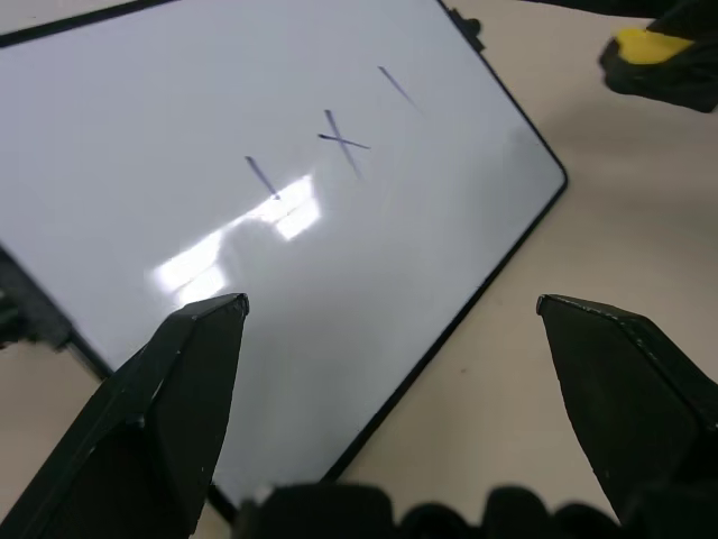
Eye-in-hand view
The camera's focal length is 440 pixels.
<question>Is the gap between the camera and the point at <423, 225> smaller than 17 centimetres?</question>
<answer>No</answer>
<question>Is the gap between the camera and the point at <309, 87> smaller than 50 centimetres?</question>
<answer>Yes</answer>
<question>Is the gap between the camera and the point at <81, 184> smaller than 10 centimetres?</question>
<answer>No</answer>
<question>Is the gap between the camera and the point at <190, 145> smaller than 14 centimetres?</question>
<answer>No</answer>
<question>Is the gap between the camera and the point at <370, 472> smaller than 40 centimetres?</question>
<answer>Yes</answer>
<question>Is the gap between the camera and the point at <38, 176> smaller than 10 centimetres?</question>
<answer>No</answer>
